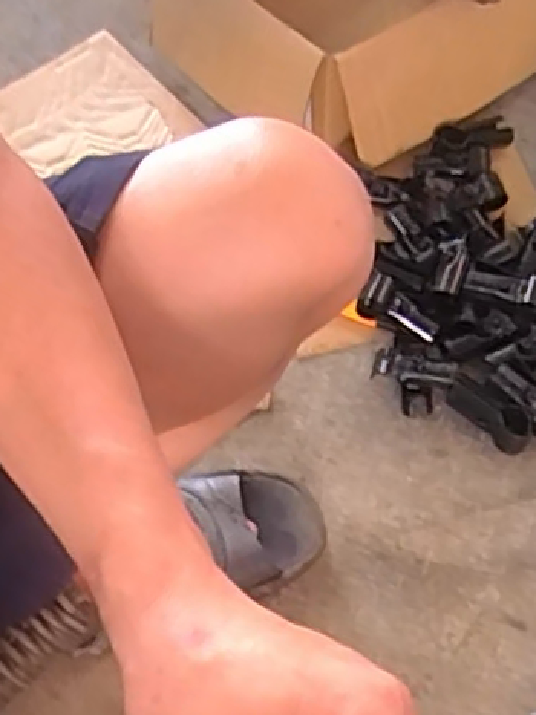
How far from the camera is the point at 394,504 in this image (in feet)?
2.48

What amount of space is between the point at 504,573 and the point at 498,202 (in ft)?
1.23

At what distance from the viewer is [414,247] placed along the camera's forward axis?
2.811 feet

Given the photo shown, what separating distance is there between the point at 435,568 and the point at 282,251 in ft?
1.39

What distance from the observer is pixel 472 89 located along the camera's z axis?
0.90m

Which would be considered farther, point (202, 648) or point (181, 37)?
point (181, 37)

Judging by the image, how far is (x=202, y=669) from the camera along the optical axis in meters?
0.27

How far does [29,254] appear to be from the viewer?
0.36 meters

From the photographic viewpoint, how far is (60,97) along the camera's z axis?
1023mm

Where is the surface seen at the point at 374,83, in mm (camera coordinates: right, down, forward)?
(107, -274, 847)

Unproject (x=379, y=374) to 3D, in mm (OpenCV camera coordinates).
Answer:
(104, 16, 800)

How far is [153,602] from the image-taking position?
0.965 feet

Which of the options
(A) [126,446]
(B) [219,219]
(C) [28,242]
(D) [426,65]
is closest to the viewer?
(A) [126,446]

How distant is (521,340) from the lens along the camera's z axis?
0.80 metres

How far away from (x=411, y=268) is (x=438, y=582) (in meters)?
0.30

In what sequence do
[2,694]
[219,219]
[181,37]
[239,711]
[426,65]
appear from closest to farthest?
[239,711], [219,219], [2,694], [426,65], [181,37]

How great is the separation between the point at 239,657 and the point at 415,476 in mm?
513

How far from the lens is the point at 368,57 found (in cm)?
82.8

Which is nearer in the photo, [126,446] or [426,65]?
[126,446]

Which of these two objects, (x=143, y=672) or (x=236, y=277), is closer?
(x=143, y=672)

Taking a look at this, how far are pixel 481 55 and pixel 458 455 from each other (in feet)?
1.40

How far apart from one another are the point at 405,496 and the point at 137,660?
1.647 feet

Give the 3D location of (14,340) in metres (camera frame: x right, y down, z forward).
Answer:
(-0.101, -0.007, 0.343)
